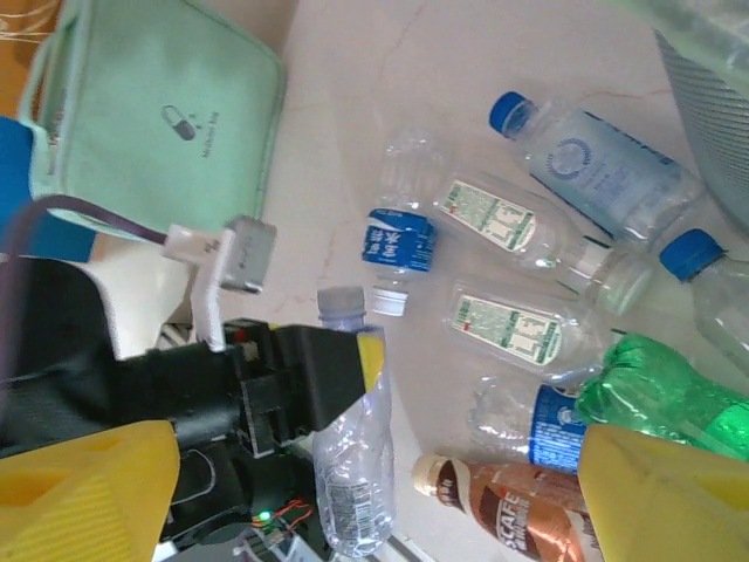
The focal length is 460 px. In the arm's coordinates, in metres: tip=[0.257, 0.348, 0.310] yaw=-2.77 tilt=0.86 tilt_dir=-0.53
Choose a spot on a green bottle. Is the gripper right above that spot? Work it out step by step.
Green bottle: at (646, 391)
Spot straight below the gripper: (586, 391)
Offset right in the picture ≈ 0.030 m
Offset up in the picture ≈ 0.001 m
Picture right, in the arm's axes = (cos(yaw), sin(yaw)) = (cos(-2.77), sin(-2.77)) = (-0.932, -0.363)
Picture up, in the arm's axes = (-sin(yaw), cos(yaw)) = (0.363, -0.932)
Move = offset right × picture right + offset up × picture up = 0.030 × (-0.932, -0.363) + 0.001 × (0.363, -0.932) = (-0.028, -0.012) m
Goal = tip + move = (0.257, 0.348) + (-0.028, -0.012) = (0.229, 0.336) m
Length of the move = √((-0.028)² + (-0.012)²) = 0.030 m
Lined up (within 0.02 m)? 0.030 ≥ 0.02, so no
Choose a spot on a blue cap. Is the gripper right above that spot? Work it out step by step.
Blue cap: at (695, 248)
Spot straight below the gripper: (586, 391)
Offset right in the picture ≈ 0.056 m
Offset up in the picture ≈ 0.084 m
Picture right, in the arm's axes = (cos(yaw), sin(yaw)) = (cos(-2.77), sin(-2.77)) = (-0.932, -0.363)
Picture up, in the arm's axes = (-sin(yaw), cos(yaw)) = (0.363, -0.932)
Move = offset right × picture right + offset up × picture up = 0.056 × (-0.932, -0.363) + 0.084 × (0.363, -0.932) = (-0.022, -0.099) m
Goal = tip + move = (0.257, 0.348) + (-0.022, -0.099) = (0.235, 0.249) m
Length of the move = √((-0.022)² + (-0.099)²) = 0.101 m
Lined up (within 0.02 m)? 0.101 ≥ 0.02, so no
